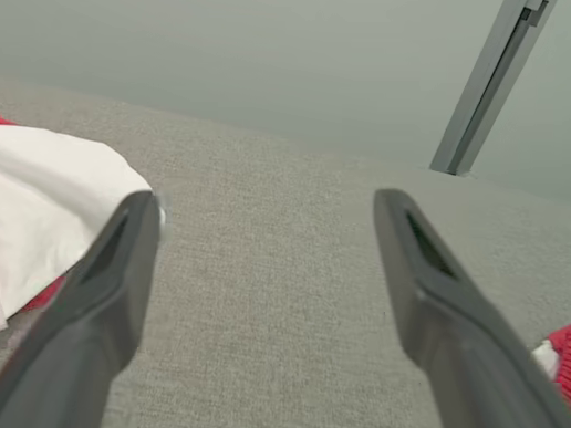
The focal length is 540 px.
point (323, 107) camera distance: 0.73 metres
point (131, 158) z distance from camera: 0.36 metres
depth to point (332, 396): 0.25 metres
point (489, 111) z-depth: 0.75 metres
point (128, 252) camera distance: 0.09 metres
